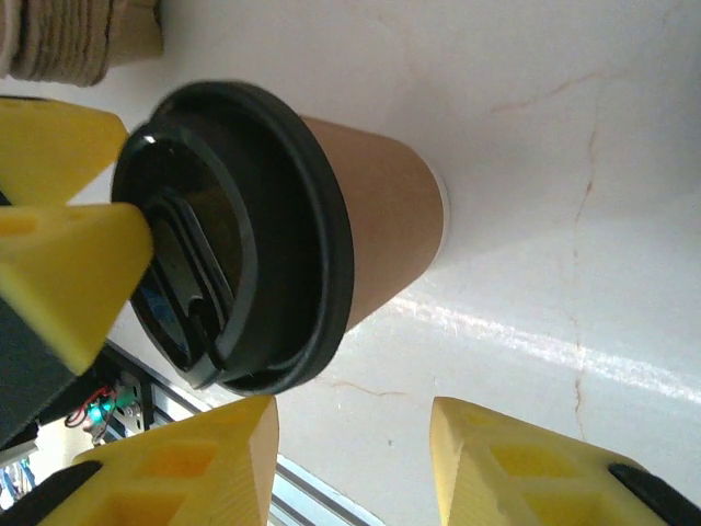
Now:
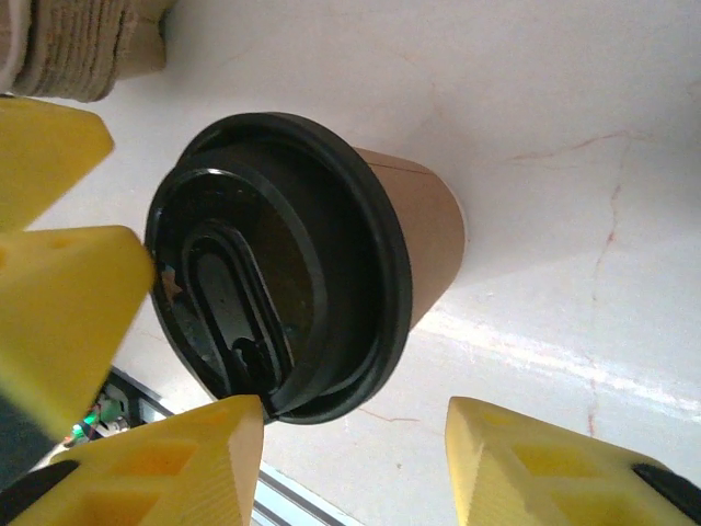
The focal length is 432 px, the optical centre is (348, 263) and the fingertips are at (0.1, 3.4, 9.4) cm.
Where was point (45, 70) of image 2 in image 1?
[39, 52]
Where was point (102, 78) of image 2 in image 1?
[96, 61]
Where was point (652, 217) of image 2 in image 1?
[630, 161]
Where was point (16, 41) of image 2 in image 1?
[10, 22]
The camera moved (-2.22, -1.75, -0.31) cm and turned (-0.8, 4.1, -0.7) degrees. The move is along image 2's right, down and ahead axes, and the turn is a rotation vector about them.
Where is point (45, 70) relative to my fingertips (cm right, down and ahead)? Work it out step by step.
In image 1: (39, 52)
Lens distortion: small
Corrected for the turn = (39, 52) rotated by (0.8, -4.1, 0.7) degrees = (-10, 28)
Shift in x = -10 - 45 = -55 px
Pixels from centre = -10 - 348 = -358 px
Depth = (focal length * move right - pixels from centre * move ahead) / shift = (432 * (-2.22) - (-358) * (-0.31)) / (-55) = (-959.04 - 110.98) / (-55) = -1070.02 / (-55) = 19.5 cm
Right of the camera ~ -13.9 cm
Down from the camera ~ -8.8 cm
From the fingertips = (right, down, depth) - fingertips = (-13.9, -8.8, 19.5) - (0.1, 3.4, 9.4) = (-14.0, -12.2, 10.1) cm
Between the fingers? no
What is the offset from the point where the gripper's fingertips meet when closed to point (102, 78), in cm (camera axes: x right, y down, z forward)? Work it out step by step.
In image 1: (96, 61)
Lens distortion: small
Corrected for the turn = (96, 61) rotated by (0.8, -4.1, 0.7) degrees = (53, 41)
Shift in x = 53 - 102 = -49 px
Pixels from centre = 53 - 348 = -295 px
Depth = (focal length * move right - pixels from centre * move ahead) / shift = (432 * (-2.22) - (-295) * (-0.31)) / (-49) = (-959.04 - 91.45) / (-49) = -1050.49 / (-49) = 21.4 cm
Right of the camera ~ -12.4 cm
Down from the camera ~ -9.3 cm
From the fingertips = (right, down, depth) - fingertips = (-12.4, -9.3, 21.4) - (0.1, 3.4, 9.4) = (-12.5, -12.7, 12.0) cm
Between the fingers? no
